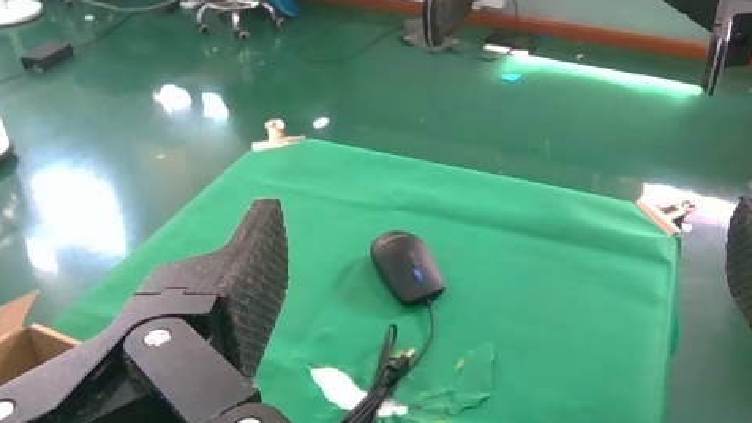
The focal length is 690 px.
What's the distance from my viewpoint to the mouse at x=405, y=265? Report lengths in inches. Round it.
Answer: 29in
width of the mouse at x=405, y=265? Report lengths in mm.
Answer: 61mm
